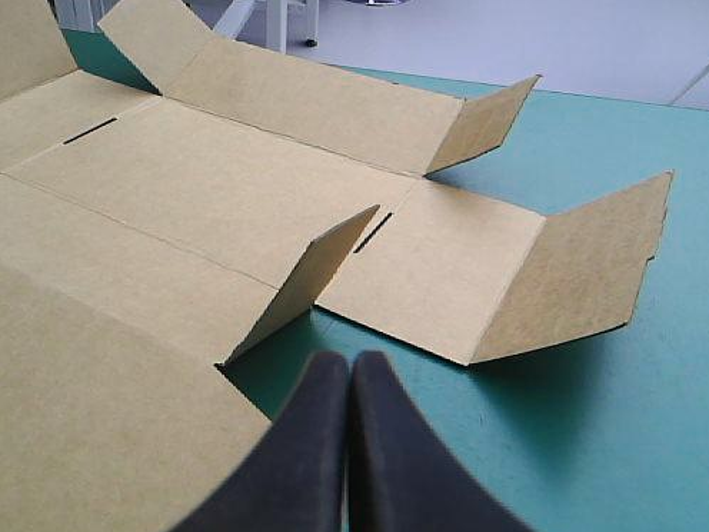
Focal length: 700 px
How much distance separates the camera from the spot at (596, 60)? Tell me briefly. From where the picture was taken, the spot at (596, 60) is about 265.4 cm away.
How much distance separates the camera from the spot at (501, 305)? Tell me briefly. From where the picture was taken, the spot at (501, 305) is about 45.7 cm away.
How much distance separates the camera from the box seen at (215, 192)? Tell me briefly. From where the picture was taken, the box seen at (215, 192) is about 53.3 cm away.
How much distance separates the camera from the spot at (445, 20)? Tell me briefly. From where the picture was taken, the spot at (445, 20) is about 287.8 cm away.
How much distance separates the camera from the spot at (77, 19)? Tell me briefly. From where the picture was taken, the spot at (77, 19) is about 179.1 cm away.
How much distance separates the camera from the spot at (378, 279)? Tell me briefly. From where the picture was taken, the spot at (378, 279) is about 46.8 cm away.
